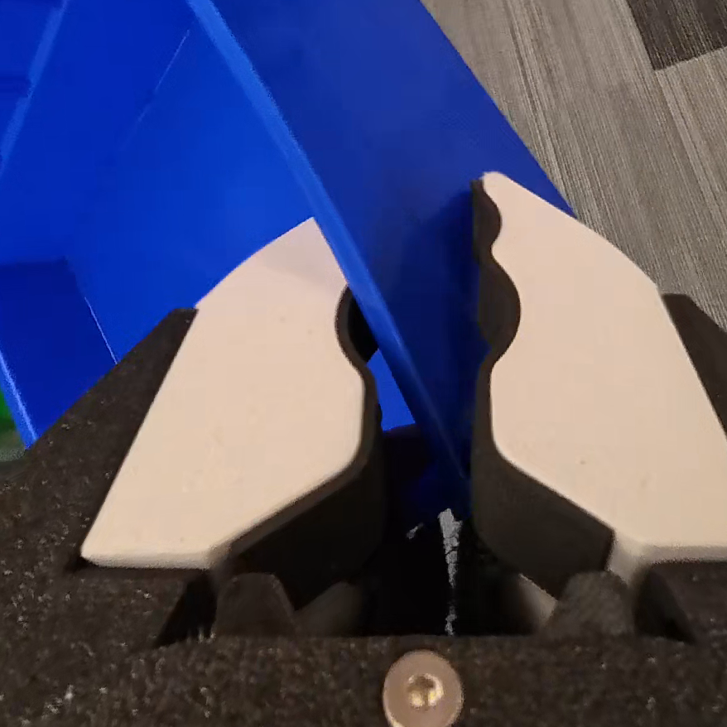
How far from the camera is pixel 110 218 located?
323 mm

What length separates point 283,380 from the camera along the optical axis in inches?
3.35

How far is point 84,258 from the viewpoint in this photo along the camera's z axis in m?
0.347

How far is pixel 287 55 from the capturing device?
0.366 ft

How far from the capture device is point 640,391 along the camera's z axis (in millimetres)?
79

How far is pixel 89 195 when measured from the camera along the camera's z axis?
0.329 m

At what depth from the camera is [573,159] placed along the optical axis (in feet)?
4.224

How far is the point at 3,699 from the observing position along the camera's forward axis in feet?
0.206

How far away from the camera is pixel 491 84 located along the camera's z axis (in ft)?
4.569
